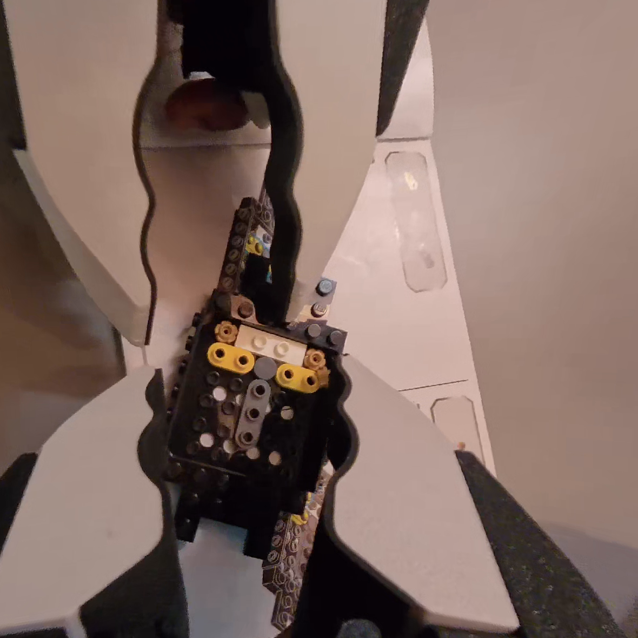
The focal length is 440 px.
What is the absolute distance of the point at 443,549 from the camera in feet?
0.227

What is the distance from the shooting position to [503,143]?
0.689 ft

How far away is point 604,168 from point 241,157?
6.16 inches

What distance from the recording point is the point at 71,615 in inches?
1.98

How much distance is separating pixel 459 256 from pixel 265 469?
0.115m

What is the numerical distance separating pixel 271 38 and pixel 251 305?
0.071 meters

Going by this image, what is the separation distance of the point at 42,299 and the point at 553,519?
0.205m

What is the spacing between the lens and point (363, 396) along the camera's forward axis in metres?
0.109

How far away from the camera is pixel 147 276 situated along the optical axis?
0.107 m

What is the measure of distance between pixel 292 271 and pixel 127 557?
0.285ft

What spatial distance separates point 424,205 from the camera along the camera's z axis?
190 mm

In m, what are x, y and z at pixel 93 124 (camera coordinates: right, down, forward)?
(-0.046, -0.038, 0.090)

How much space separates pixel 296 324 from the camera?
151 millimetres

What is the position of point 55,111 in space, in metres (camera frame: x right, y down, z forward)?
(-0.052, -0.039, 0.086)

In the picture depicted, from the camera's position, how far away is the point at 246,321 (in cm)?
14.6

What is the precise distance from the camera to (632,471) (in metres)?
0.189

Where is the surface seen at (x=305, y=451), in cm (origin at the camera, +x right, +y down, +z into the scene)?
(-0.6, 4.5, 14.1)
